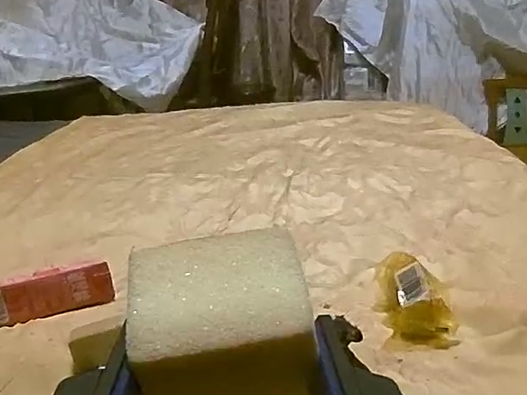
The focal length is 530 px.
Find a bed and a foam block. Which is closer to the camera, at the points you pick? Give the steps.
Bed: pixel (399, 213), depth ≈ 69.0 cm
Foam block: pixel (219, 335), depth ≈ 9.7 cm
Compare the depths: 9.7 < 69.0
Closer to the camera: foam block
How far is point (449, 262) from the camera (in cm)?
53.9
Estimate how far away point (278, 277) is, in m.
0.10
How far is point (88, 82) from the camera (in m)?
1.94
